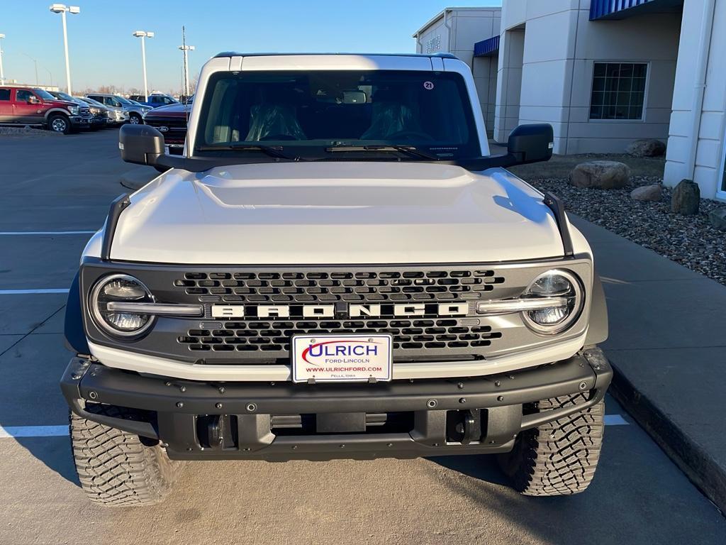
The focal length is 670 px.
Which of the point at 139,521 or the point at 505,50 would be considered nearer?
the point at 139,521

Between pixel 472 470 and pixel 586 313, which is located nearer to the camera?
pixel 586 313

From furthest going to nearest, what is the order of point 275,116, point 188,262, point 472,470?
point 275,116 → point 472,470 → point 188,262

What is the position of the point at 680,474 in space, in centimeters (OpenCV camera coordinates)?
(158, 100, 332)

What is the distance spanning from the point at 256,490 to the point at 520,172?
12108 millimetres

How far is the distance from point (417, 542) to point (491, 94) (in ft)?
96.9

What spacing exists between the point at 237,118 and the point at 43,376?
2108mm

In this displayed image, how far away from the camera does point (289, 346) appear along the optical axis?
2344mm

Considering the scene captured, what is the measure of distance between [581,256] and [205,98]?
255cm

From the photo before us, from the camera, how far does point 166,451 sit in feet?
8.94

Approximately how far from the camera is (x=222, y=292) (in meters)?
2.32

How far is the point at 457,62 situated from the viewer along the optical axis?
4.26 metres

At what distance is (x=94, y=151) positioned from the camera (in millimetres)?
21156

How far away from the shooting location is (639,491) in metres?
3.17

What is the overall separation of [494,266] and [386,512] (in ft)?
4.32

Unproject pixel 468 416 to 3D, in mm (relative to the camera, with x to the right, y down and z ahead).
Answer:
(384, 519, 2420)

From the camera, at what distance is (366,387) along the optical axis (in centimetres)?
237

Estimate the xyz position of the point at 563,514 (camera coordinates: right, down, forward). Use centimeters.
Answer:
(89, 108, 299)

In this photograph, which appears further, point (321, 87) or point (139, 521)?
point (321, 87)

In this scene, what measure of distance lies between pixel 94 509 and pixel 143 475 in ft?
1.45

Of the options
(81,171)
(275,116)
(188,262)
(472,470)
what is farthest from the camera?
(81,171)

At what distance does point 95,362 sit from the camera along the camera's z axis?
8.14 ft

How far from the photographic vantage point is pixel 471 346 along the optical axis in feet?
7.92
